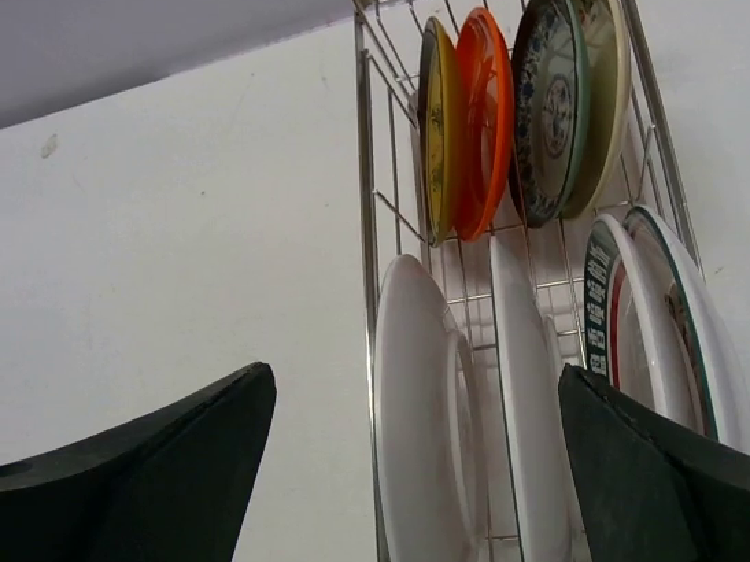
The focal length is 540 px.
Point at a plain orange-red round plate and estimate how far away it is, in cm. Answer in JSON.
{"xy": [483, 54], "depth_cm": 34.1}
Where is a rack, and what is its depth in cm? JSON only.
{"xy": [553, 273], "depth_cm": 41.7}
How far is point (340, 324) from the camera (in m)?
0.473
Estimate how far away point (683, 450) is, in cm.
8.7
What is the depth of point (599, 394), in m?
0.118
